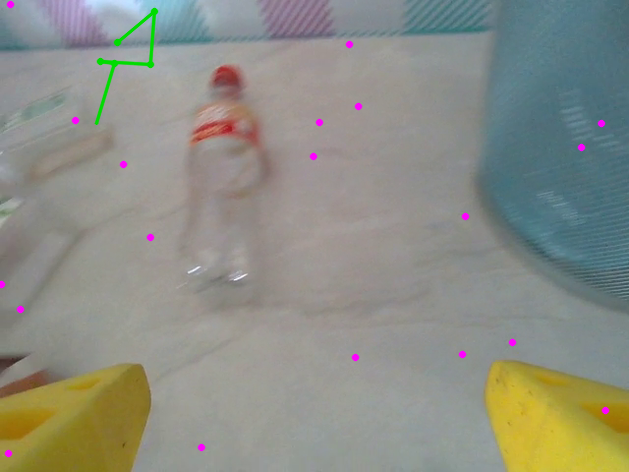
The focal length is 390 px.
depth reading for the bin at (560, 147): 19.1 centimeters
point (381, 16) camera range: 44.8 centimeters
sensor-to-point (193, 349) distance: 27.4 centimeters
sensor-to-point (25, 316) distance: 31.9 centimeters
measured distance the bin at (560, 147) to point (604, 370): 13.2 centimeters
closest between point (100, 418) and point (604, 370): point (100, 418)
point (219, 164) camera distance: 29.9 centimeters
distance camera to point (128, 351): 28.3 centimeters
